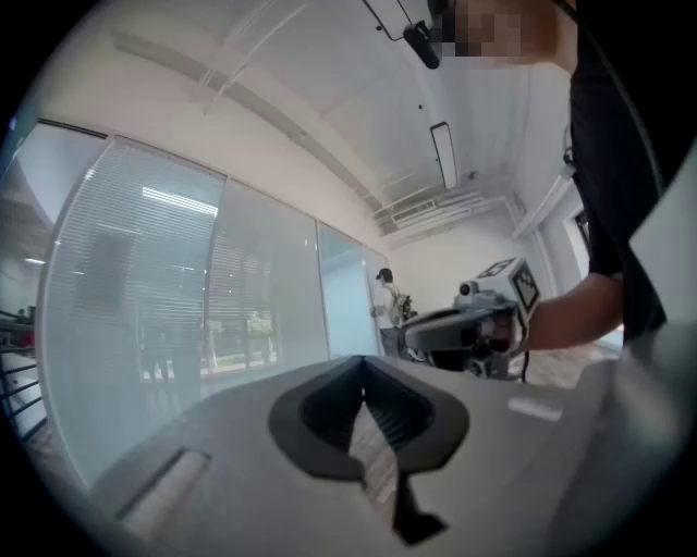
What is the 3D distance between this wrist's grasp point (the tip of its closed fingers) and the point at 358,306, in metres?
2.038

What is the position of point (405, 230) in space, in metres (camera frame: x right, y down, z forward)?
(1.133, -0.958, 3.426)

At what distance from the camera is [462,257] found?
2.881 meters

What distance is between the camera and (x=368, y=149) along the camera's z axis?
2.176 meters

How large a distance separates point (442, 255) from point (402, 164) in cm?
189.9

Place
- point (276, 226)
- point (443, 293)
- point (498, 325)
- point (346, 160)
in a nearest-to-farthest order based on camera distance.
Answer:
point (498, 325) < point (276, 226) < point (346, 160) < point (443, 293)

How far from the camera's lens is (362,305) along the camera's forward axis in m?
2.185

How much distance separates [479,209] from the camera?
105.34 inches

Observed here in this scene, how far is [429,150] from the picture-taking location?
219.3cm

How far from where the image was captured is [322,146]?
2.024 metres

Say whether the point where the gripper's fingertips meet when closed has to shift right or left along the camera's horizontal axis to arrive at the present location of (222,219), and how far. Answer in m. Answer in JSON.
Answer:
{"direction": "left", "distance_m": 0.965}

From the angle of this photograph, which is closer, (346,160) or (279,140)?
(279,140)

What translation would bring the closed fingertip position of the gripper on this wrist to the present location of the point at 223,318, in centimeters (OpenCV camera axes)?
(-81.8, 22.4, 74.6)

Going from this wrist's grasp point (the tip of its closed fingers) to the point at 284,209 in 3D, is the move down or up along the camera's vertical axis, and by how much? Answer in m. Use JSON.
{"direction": "up", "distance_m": 0.703}

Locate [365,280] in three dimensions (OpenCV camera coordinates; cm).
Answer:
(17.9, 9.2, 245.7)

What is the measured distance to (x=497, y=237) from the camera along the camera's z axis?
8.279ft

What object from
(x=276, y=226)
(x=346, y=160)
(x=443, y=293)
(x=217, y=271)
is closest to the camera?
(x=217, y=271)

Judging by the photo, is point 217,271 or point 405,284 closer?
point 217,271

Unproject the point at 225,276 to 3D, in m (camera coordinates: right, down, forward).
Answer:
(-0.849, 0.019, 0.937)

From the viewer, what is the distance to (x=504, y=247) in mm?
2423

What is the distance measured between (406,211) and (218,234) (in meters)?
3.429

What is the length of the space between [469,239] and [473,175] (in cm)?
126.0

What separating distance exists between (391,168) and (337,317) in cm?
259.9

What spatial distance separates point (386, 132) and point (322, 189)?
1253 millimetres

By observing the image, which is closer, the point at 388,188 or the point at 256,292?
the point at 256,292

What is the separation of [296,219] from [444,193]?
2.958m

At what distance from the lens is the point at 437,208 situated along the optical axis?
3046 mm
